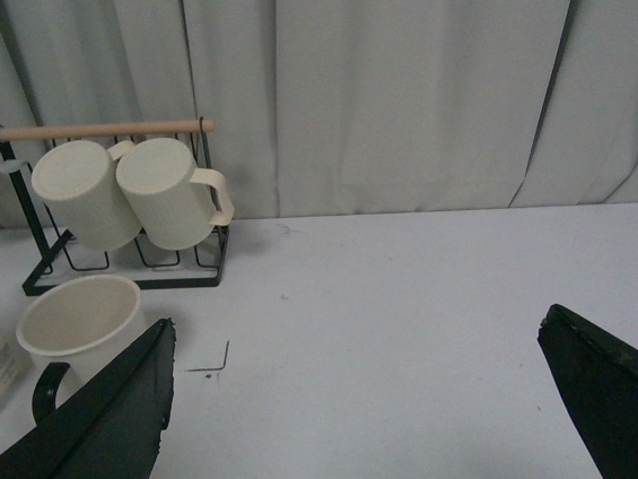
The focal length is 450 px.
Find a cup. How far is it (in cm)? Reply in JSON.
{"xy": [72, 177], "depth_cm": 42.5}
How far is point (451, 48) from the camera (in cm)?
51.0
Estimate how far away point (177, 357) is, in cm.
43.6
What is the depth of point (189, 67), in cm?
50.1
